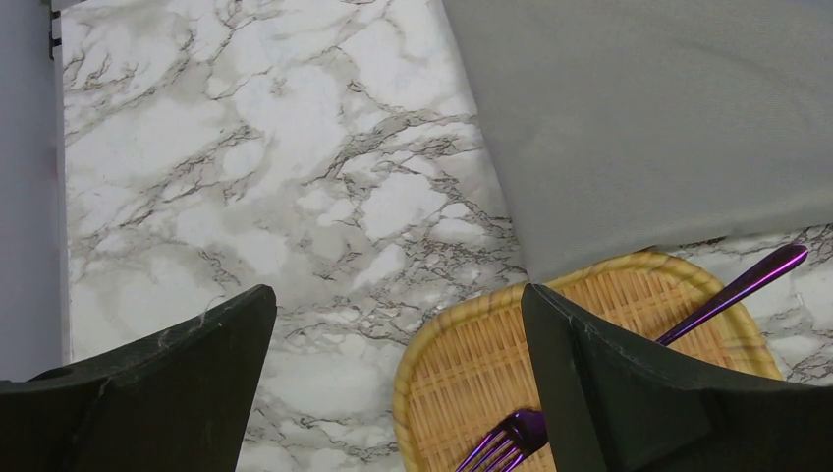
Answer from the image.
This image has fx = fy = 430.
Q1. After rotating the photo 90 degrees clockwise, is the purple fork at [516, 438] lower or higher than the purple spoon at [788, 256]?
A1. higher

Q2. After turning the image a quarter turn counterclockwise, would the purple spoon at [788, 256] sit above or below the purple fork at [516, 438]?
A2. above

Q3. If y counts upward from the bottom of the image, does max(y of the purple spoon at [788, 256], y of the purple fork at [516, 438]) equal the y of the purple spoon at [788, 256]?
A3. yes

